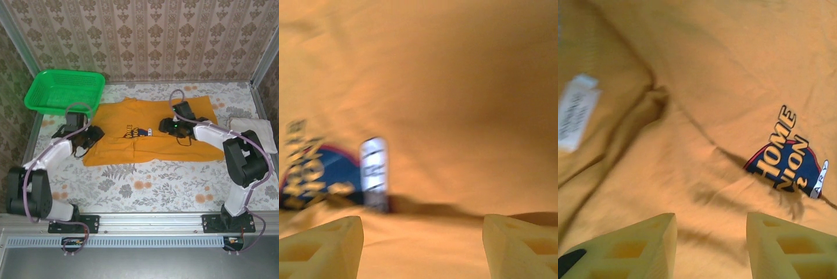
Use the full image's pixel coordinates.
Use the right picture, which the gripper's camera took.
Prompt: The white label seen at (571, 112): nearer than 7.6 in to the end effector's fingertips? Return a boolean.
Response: True

